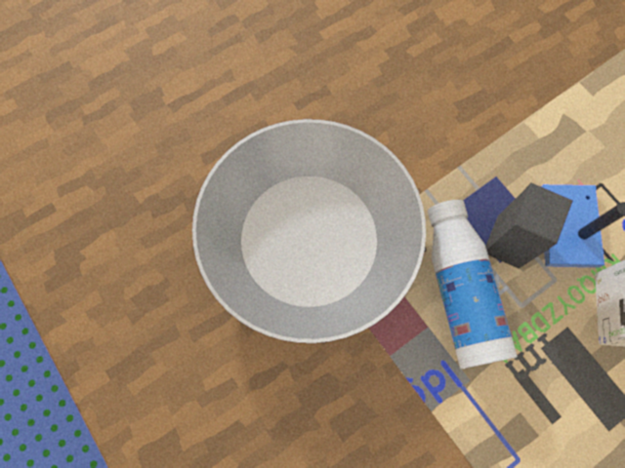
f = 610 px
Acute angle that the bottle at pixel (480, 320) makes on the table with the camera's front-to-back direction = 13 deg
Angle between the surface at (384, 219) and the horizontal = 52 deg
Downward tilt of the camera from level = 74 deg
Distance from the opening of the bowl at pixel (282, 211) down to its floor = 4.1 centimetres
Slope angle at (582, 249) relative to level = 0 deg
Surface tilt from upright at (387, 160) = 35 deg
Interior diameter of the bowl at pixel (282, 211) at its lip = 17.3 centimetres
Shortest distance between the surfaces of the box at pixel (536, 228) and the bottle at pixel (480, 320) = 0.5 centimetres
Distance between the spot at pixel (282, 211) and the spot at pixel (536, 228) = 20.1 centimetres
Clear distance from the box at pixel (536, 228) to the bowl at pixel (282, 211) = 5.7 centimetres
